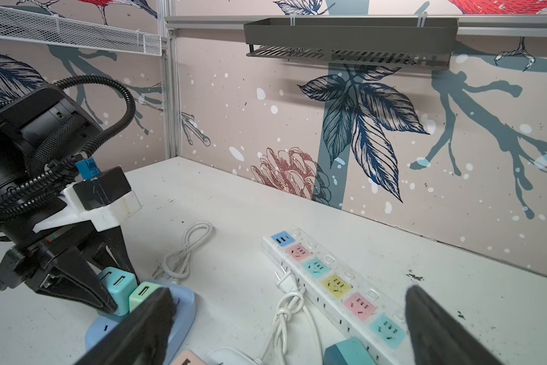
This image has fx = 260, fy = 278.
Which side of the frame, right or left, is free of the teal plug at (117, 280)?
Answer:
Right
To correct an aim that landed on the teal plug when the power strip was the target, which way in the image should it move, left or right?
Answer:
Right
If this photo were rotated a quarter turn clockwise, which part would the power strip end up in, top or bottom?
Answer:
Bottom
